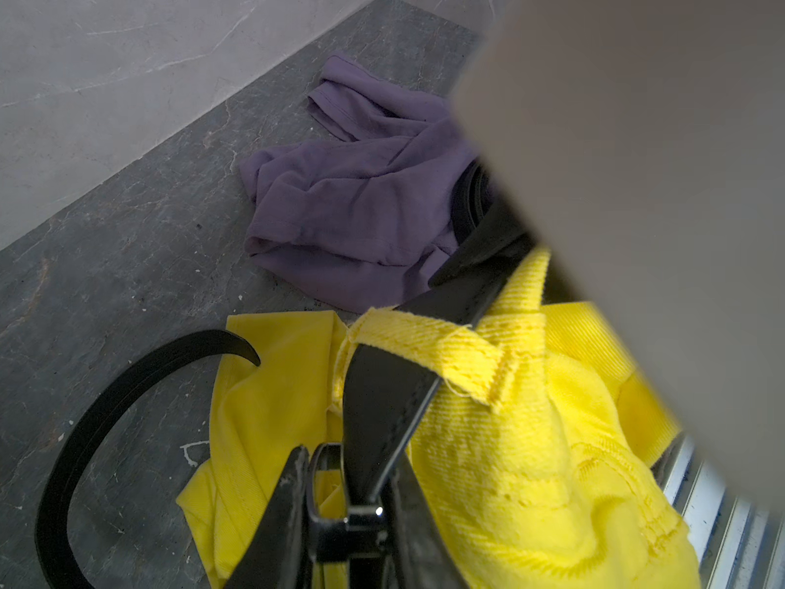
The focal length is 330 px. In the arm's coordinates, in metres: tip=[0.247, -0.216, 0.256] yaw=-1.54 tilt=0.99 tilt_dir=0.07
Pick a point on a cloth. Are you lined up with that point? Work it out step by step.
Cloth: at (349, 231)
Going straight down, the gripper lands at: (347, 467)
Error right in the image: about -0.011 m
Error up in the image: about 0.240 m
Image right, in the arm's axes = (cos(yaw), sin(yaw)) = (cos(-1.54), sin(-1.54)) = (0.031, -1.000)
Image up, in the arm's axes = (-sin(yaw), cos(yaw)) = (1.000, 0.031)
Move = error right * image right + error up * image up = -0.011 * (0.031, -1.000) + 0.240 * (1.000, 0.031) = (0.240, 0.018) m
Target = tip + move = (0.247, -0.216) + (0.240, 0.018) = (0.487, -0.198) m
Distance to move = sqrt(0.240^2 + 0.018^2) = 0.241 m
Lined up (within 0.02 m)? 0.241 >= 0.02, so no
